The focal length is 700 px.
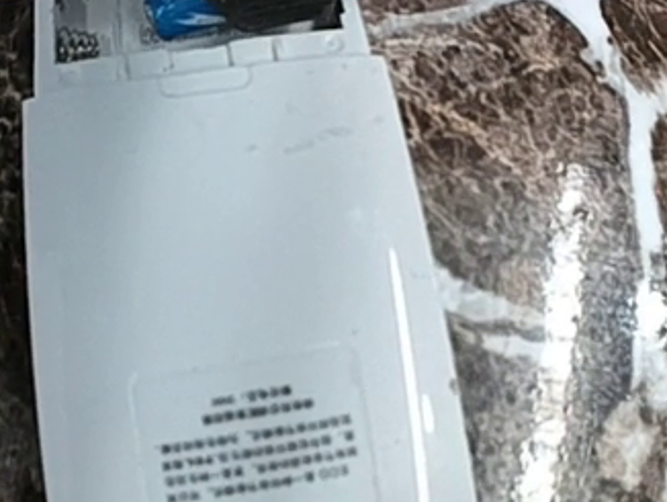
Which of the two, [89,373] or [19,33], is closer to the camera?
[89,373]

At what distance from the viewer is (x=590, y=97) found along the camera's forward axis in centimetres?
12.1

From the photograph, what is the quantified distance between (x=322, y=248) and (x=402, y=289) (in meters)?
0.012

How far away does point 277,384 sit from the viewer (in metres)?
0.086

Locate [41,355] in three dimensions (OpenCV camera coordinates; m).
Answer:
(-0.037, 0.013, 0.085)

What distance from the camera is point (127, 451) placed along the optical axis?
0.269 feet

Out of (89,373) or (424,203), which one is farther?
(424,203)

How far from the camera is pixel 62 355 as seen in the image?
8.5cm

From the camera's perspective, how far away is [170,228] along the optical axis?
90 millimetres

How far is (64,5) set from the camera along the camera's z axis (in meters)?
0.103

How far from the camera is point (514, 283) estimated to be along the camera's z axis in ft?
0.365

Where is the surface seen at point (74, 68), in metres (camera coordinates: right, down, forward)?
(-0.038, -0.028, 0.098)

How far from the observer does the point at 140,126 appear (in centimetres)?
9.4

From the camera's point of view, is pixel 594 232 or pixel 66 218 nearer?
pixel 66 218

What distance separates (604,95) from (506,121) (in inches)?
0.85

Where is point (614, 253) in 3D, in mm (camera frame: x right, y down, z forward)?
(48, 0, 114)

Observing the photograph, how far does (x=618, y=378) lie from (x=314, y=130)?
64mm

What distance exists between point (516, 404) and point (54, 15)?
0.095m

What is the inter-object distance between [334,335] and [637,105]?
0.076 meters

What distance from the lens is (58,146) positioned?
9.3 cm
